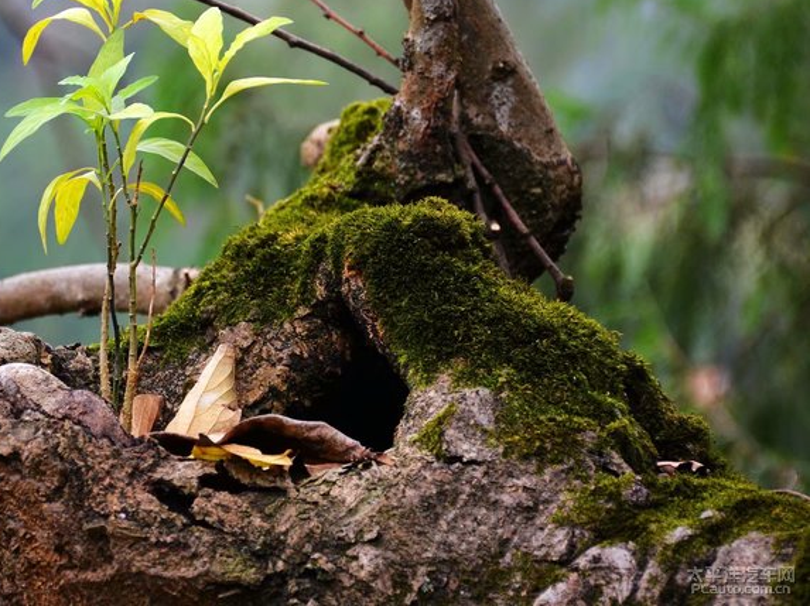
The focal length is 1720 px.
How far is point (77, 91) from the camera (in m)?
0.714
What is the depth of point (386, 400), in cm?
85.6
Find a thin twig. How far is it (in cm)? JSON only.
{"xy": [231, 10], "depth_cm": 91.7}
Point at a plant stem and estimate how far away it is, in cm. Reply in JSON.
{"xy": [133, 288], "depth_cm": 76.3}
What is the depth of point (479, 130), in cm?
94.1
